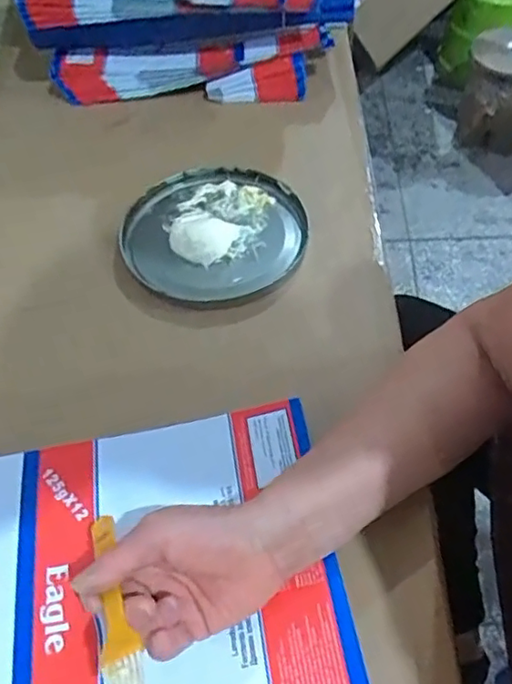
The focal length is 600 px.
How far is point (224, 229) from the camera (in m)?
0.550
